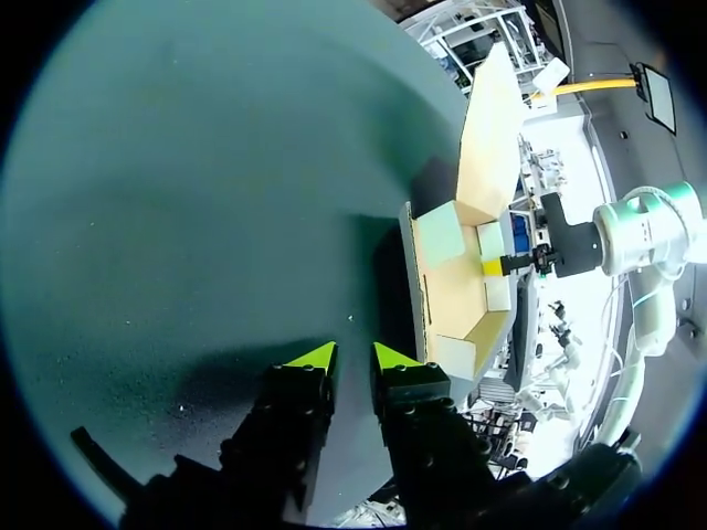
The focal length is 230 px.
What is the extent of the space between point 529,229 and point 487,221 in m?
4.368

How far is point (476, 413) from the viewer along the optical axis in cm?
262.6

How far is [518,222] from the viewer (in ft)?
11.590

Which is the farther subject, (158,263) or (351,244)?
(351,244)

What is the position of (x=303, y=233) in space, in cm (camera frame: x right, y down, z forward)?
(-2.7, -1.3, 11.7)

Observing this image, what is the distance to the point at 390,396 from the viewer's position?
0.069m

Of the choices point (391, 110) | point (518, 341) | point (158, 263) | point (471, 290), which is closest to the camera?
point (158, 263)

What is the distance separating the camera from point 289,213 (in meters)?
0.112

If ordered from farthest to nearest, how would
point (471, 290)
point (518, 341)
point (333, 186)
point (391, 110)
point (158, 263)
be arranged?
point (518, 341), point (471, 290), point (391, 110), point (333, 186), point (158, 263)

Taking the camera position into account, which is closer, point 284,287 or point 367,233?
point 284,287

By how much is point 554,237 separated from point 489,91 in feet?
0.669

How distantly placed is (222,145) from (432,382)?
0.134 meters

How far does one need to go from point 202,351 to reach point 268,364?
3.2 centimetres

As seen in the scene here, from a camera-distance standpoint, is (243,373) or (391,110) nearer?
(243,373)

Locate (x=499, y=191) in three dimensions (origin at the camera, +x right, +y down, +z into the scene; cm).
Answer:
(17.6, -8.2, 23.7)

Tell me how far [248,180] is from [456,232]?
139 mm

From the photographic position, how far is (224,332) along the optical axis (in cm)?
8.4

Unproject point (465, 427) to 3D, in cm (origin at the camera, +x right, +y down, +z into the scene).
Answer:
(3.5, 5.4, 5.3)

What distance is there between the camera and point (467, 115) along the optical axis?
0.389ft

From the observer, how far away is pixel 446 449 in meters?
0.045

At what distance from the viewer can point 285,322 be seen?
10.5 cm

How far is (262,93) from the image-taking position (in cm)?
10.2

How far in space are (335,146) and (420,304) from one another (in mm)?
115
